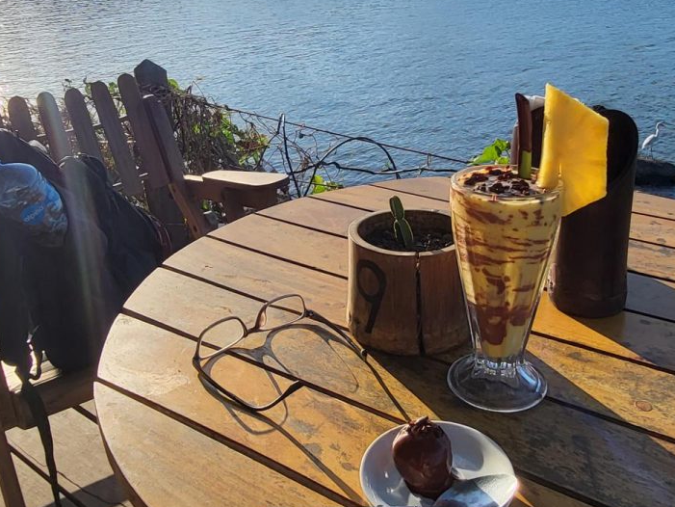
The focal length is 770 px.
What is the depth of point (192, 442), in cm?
55.8
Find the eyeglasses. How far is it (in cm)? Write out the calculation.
Pixel: (263, 325)
Edges: (193, 366), (324, 317)
Size in the image = sqrt((324 - 193)**2 + (366 - 317)**2) = 140 px
Real size ~ 12.8 cm
Distance from the camera = focal length * real size / size in the image = 770 * 12.8 / 140 = 70.4 cm
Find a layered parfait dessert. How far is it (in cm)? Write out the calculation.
Pixel: (520, 246)
Edges: (475, 406), (561, 93)
Size in the image = sqrt((561 - 475)**2 + (406 - 93)**2) = 325 px
Real size ~ 23.2 cm
Distance from the camera = focal length * real size / size in the image = 770 * 23.2 / 325 = 55.0 cm
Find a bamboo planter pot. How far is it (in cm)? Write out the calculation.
Pixel: (403, 290)
Edges: (376, 212), (428, 355)
Size in the image = sqrt((428 - 376)**2 + (355 - 212)**2) = 152 px
Real size ~ 12.8 cm
Distance from the camera = focal length * real size / size in the image = 770 * 12.8 / 152 = 64.8 cm
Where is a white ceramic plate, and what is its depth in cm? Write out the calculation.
Pixel: (464, 466)
Edges: (360, 487), (512, 466)
Size in the image = sqrt((512 - 360)**2 + (487 - 466)**2) = 153 px
Real size ~ 10.3 cm
Distance from the camera = focal length * real size / size in the image = 770 * 10.3 / 153 = 51.8 cm
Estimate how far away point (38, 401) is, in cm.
86.8
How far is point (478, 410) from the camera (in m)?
0.59
